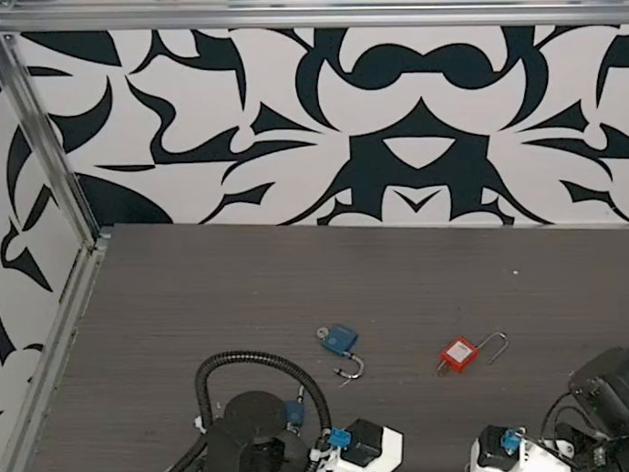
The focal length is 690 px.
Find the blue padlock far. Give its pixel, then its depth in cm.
(340, 339), 107.8 cm
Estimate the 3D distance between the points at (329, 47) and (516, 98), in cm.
30.7
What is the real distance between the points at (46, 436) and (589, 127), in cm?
96.3
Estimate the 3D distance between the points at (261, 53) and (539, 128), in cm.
45.5
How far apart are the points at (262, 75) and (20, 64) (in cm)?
35.4
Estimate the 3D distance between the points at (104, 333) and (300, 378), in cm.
67.0
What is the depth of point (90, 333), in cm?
112.6
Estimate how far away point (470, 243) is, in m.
1.266
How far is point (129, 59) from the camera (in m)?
1.039
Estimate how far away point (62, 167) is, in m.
1.156
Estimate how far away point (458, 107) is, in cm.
110.4
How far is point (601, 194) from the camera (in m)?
1.247
